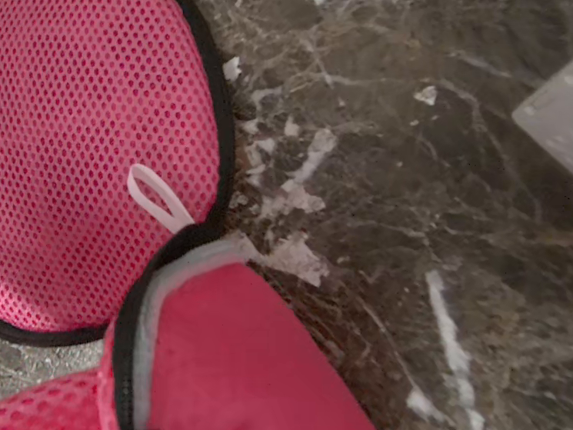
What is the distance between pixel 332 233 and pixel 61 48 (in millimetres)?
125

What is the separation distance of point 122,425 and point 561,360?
0.506 ft

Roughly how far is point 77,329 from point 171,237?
0.219ft

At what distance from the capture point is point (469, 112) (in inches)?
8.10

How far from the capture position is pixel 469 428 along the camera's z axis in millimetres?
204

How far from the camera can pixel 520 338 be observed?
7.99 inches

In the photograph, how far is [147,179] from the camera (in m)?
0.193

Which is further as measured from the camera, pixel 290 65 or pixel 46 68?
pixel 290 65

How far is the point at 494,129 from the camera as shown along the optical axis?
0.671 feet

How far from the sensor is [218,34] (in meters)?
0.217

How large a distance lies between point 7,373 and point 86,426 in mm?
145

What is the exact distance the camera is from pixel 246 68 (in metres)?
0.215

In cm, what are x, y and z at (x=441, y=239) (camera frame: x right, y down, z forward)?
(4.9, 0.7, 20.6)

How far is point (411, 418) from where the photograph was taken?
0.207 metres

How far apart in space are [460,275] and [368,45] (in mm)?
82

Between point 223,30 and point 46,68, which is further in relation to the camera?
point 223,30

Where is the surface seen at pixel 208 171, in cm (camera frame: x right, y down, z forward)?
(-3.0, -1.6, 19.9)

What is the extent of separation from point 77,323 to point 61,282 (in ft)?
0.060

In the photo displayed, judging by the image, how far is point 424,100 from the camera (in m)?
0.207

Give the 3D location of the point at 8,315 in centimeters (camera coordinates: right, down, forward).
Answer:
(-11.9, 4.2, 20.3)
